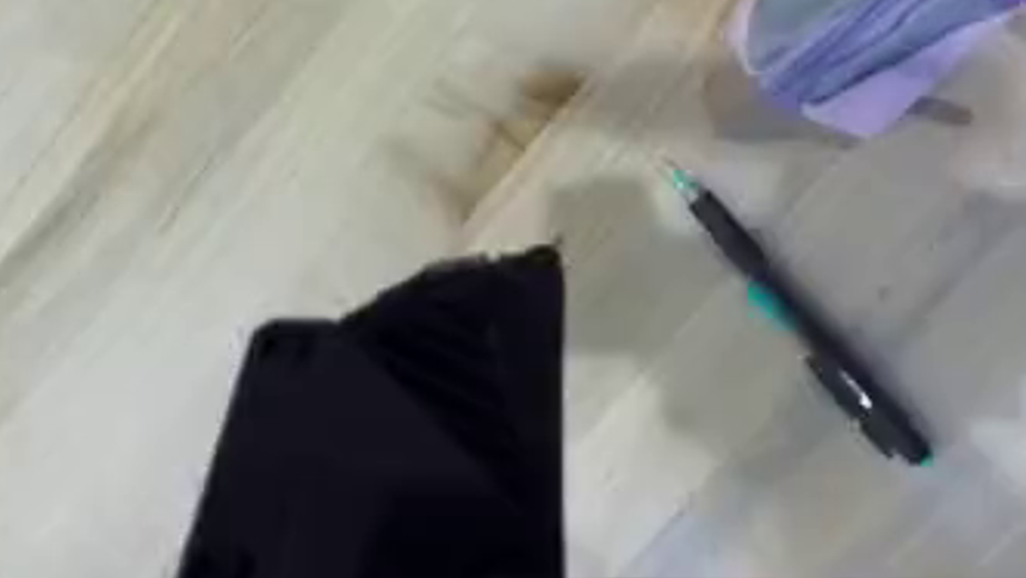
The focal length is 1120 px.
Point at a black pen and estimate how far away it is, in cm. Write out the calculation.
Location: (801, 307)
Opposite edges: (672, 175), (920, 463)
Size in pixels = √((920 − 672)² + (463 − 175)²) = 380 px
Physical size ≈ 14.0 cm
Depth = focal length × physical size ÷ size in pixels = 1120 × 14.0 ÷ 380 = 41.3 cm
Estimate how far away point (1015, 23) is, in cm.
41.7
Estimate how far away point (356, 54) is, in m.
0.452
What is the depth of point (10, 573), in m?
0.475
